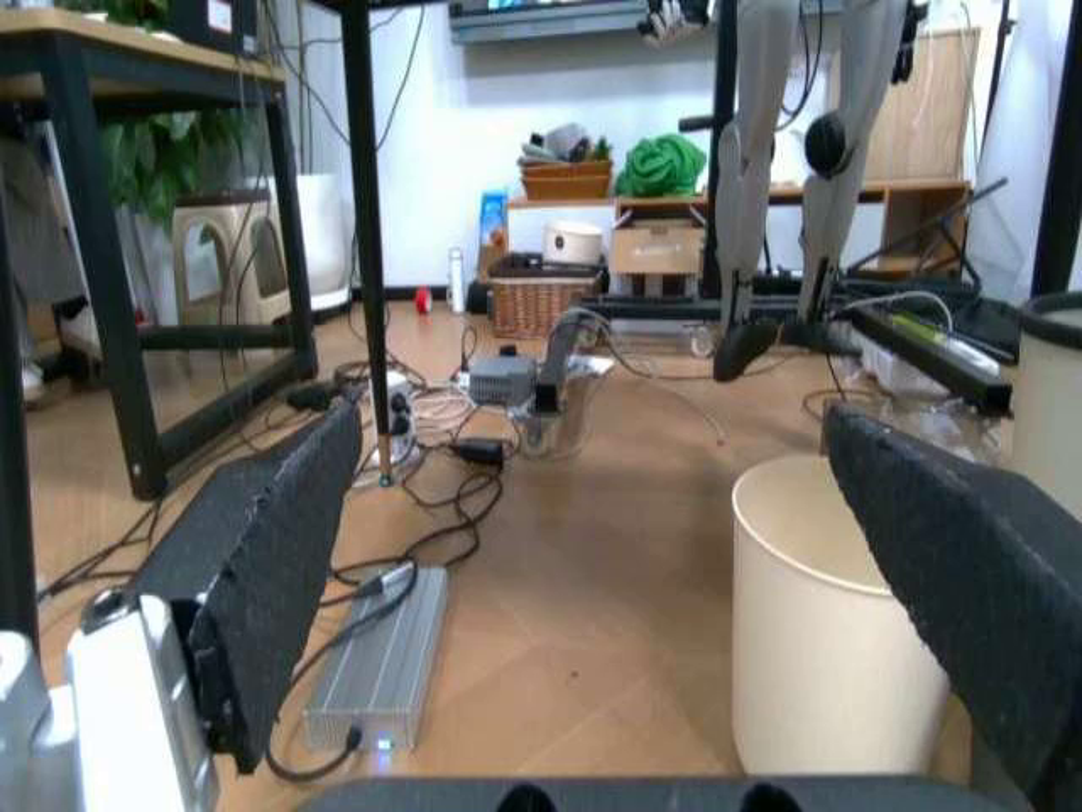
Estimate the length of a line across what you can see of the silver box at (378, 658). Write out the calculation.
Actual span ≈ 13.7 cm
Opposite edges: (336, 649), (430, 671)
Span in pixels = √((430 - 336)² + (671 - 649)²) = 97 px
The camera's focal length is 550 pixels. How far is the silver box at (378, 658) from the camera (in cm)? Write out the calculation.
Distance from the camera = focal length × actual span / span in pixels = 550 × 13.7 / 97 = 77.7 cm
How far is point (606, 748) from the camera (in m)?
0.68
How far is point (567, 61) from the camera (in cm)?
250.3
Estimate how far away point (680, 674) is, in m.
0.77
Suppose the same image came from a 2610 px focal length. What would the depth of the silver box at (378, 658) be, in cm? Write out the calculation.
Distance from the camera = focal length × actual span / span in pixels = 2610 × 13.7 / 97 = 368.6 cm
